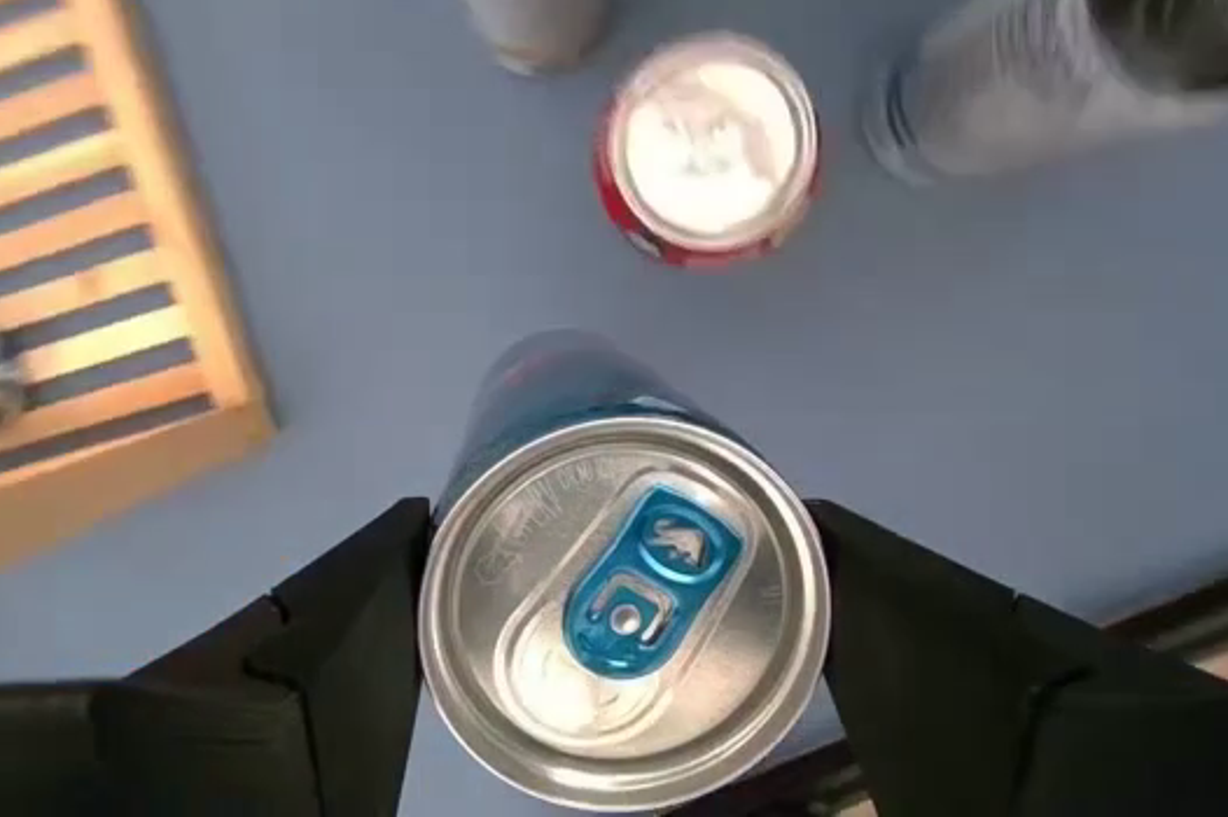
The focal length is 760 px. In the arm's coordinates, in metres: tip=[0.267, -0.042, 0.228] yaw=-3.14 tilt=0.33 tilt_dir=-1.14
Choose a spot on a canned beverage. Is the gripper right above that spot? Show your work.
Canned beverage: pixel (622, 610)
Where the gripper would land: (618, 536)
Offset right in the image ≈ 0.001 m
Offset up in the image ≈ -0.006 m
Image right, in the arm's axes = (cos(yaw), sin(yaw)) = (cos(-3.14), sin(-3.14)) = (-1.000, -0.002)
Image up, in the arm's axes = (-sin(yaw), cos(yaw)) = (0.002, -1.000)
Move = offset right * image right + offset up * image up = 0.001 * (-1.000, -0.002) + (-0.006) * (0.002, -1.000) = (-0.001, 0.006) m
Goal = tip + move = (0.267, -0.042) + (-0.001, 0.006) = (0.266, -0.036) m
Length of the move = sqrt((-0.001)^2 + 0.006^2) = 0.006 m
Lined up (within 0.02 m)? 0.006 < 0.02, so yes
